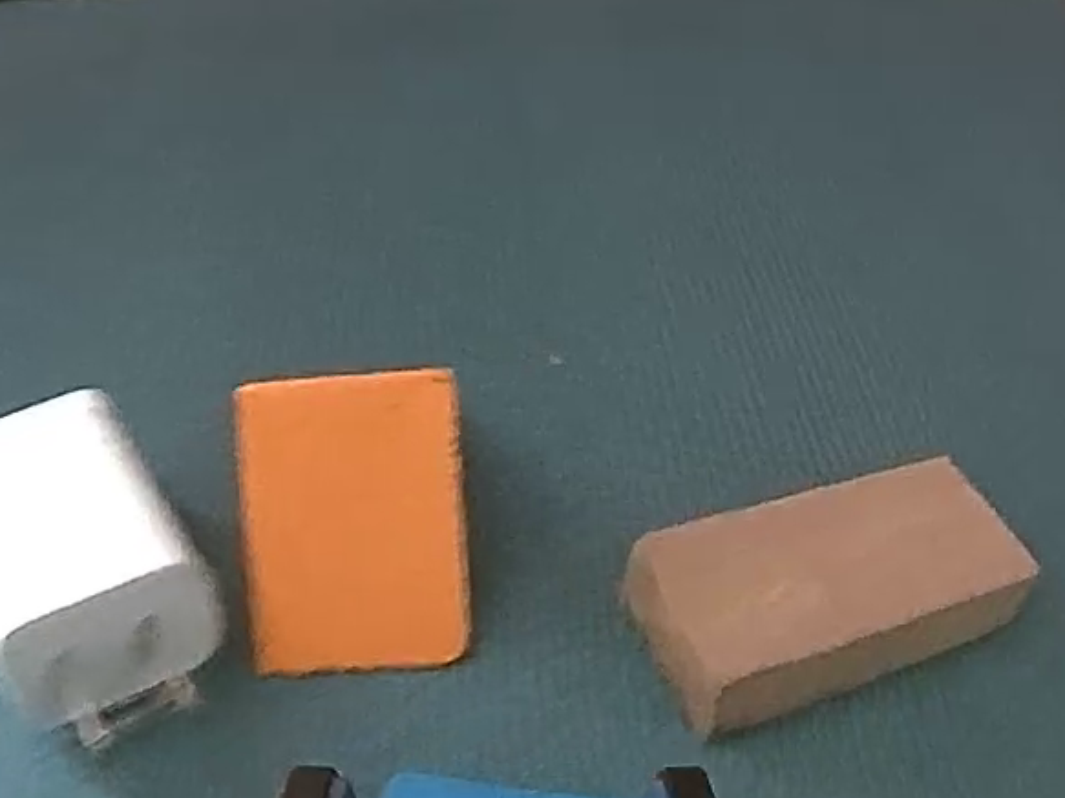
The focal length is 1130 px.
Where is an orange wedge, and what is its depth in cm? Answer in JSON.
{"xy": [349, 521], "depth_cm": 15.3}
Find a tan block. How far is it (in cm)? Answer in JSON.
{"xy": [828, 588], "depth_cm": 15.4}
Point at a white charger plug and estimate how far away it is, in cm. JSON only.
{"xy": [70, 552], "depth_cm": 13.7}
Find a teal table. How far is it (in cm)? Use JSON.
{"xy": [870, 247], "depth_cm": 24.1}
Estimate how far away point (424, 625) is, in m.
0.16
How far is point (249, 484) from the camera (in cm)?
15.1
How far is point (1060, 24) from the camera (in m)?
0.37
